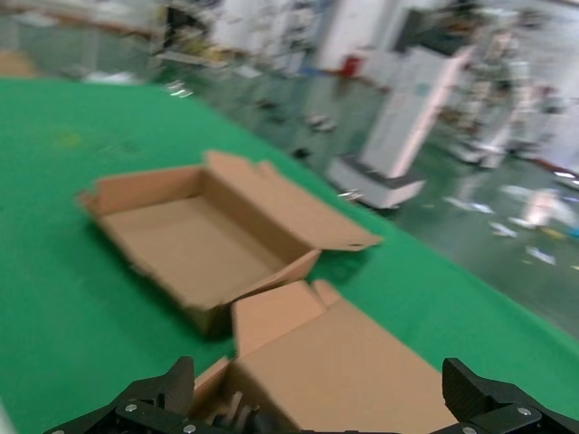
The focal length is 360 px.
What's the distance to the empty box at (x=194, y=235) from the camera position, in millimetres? 508 millimetres
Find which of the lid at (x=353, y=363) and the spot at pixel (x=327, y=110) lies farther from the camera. the spot at pixel (x=327, y=110)
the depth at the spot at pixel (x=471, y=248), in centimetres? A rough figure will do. 277 centimetres
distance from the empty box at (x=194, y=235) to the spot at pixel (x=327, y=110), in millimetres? 4739 millimetres
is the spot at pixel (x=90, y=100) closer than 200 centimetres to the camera yes
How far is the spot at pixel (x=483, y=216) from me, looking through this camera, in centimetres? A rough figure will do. 345 centimetres
